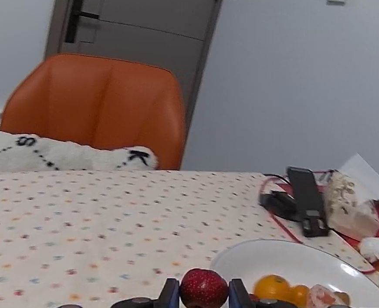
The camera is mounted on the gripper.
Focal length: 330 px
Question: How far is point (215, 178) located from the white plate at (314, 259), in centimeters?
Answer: 28.6 cm.

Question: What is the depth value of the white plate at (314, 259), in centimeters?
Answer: 33.8 cm.

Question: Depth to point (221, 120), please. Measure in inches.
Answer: 67.4 in.

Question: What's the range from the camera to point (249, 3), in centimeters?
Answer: 154.3 cm.

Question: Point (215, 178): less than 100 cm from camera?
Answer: Yes.

